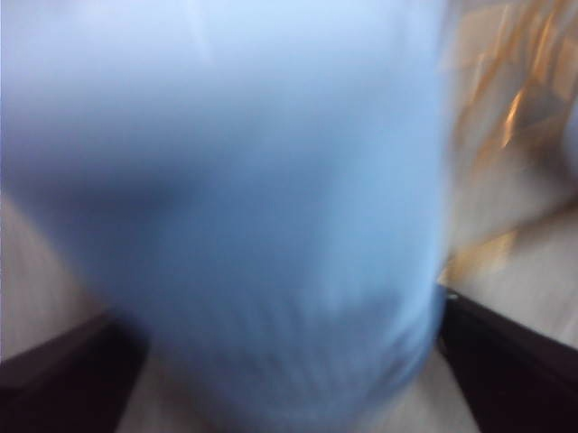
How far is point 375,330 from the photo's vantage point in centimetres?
12.4

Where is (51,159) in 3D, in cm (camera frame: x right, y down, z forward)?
(-9.6, -2.3, 16.2)

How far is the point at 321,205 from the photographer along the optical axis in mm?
161

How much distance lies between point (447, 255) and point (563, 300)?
5.2cm

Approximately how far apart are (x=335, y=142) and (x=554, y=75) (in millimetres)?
161

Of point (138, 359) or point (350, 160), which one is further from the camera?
point (350, 160)

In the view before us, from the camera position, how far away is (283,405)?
12.6 centimetres

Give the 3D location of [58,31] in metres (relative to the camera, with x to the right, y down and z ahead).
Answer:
(-0.108, -0.085, 0.187)

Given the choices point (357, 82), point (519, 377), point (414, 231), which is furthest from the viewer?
point (357, 82)

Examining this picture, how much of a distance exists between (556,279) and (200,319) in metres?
0.163

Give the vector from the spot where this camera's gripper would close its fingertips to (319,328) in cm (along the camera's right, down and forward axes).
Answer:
(0.7, 0.6, -1.3)

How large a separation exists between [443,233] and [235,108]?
4.55 inches

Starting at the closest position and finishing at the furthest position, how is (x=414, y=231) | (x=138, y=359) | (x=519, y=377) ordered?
(x=519, y=377) → (x=138, y=359) → (x=414, y=231)

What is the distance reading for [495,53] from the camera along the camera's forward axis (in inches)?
10.27

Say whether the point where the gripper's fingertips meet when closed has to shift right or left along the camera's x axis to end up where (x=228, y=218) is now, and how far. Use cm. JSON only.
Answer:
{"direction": "left", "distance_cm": 2.4}

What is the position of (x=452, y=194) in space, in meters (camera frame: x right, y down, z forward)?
(0.081, -0.012, 0.212)

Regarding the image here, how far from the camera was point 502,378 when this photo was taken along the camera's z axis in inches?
3.82

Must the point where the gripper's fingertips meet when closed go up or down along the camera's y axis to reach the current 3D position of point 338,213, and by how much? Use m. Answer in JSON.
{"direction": "up", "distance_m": 0.028}

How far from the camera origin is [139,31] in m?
0.191

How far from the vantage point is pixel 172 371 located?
170 mm

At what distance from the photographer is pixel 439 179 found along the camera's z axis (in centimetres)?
21.2

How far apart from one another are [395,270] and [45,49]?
0.580 feet

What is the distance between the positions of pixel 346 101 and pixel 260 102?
4.4cm

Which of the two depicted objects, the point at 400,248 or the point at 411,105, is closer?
the point at 400,248

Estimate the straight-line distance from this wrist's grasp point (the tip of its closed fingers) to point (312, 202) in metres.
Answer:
0.043

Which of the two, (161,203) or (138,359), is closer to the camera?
(138,359)

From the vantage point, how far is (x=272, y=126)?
0.184 m
